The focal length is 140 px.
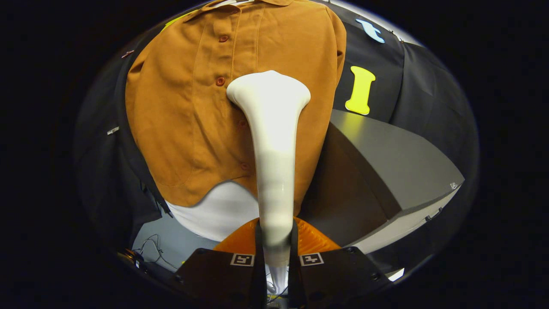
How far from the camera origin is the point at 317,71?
15.6cm

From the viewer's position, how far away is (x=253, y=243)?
0.087 m

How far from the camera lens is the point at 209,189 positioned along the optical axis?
0.244m

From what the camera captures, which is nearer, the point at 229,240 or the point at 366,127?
the point at 229,240

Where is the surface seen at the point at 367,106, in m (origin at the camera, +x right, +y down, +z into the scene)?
(0.488, -0.340, 0.600)

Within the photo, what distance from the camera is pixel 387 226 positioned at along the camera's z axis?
73 millimetres

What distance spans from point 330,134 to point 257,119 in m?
0.115

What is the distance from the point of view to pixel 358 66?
0.454 m

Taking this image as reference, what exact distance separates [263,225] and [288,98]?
0.474 ft

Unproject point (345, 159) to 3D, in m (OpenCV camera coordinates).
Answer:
(0.076, -0.001, 0.145)

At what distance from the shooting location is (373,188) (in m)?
0.091

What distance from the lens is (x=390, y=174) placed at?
0.284 ft

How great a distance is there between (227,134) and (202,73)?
122 millimetres

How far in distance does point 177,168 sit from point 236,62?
233mm

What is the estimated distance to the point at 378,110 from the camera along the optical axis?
0.622 meters

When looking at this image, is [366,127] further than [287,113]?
Yes

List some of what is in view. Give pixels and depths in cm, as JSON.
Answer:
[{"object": "grey worktop", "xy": [394, 167], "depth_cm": 9.7}, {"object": "white underlayer", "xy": [218, 212], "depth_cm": 27.9}, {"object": "white garment steamer", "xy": [273, 141], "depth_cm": 12.1}, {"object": "brown shirt", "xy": [180, 111], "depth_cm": 17.3}]

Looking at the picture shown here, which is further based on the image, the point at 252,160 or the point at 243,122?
the point at 252,160
